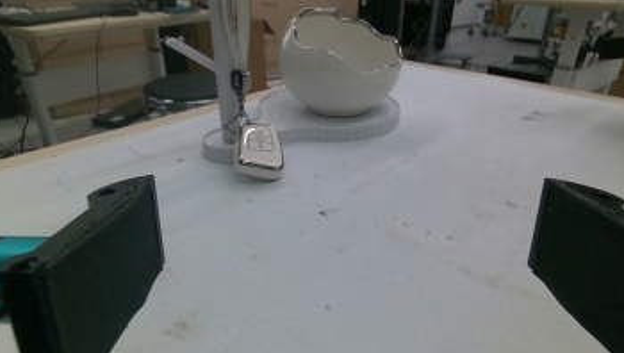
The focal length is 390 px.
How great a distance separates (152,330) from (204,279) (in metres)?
0.040

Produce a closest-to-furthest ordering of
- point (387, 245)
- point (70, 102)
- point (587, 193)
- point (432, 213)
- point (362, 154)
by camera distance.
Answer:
point (587, 193) → point (387, 245) → point (432, 213) → point (362, 154) → point (70, 102)

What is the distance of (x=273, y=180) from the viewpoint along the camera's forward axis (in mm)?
325

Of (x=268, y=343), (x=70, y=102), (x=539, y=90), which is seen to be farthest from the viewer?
(x=70, y=102)

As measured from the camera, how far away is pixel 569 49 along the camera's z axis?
69.78 inches

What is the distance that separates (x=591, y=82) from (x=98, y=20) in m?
2.258

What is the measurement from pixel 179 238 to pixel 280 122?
0.633ft

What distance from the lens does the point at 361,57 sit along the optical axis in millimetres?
463

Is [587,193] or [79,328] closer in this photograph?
[79,328]

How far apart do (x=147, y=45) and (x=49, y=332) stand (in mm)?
2073

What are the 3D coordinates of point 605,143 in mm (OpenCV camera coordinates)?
(309, -35, 408)

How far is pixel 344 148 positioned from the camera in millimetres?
386

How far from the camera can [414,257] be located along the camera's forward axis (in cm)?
24.3

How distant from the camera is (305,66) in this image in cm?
38.2

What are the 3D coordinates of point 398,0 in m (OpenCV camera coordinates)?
(0.578, -1.177, 2.575)

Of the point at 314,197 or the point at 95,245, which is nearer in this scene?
the point at 95,245

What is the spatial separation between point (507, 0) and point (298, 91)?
1978 mm

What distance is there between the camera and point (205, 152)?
1.179 feet

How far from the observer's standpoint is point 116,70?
5.932ft

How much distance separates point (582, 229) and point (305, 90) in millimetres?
342

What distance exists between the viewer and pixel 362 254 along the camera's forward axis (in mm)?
246

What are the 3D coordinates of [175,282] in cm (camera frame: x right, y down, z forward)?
(-7.8, 6.1, 22.0)

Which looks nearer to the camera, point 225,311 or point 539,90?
point 225,311
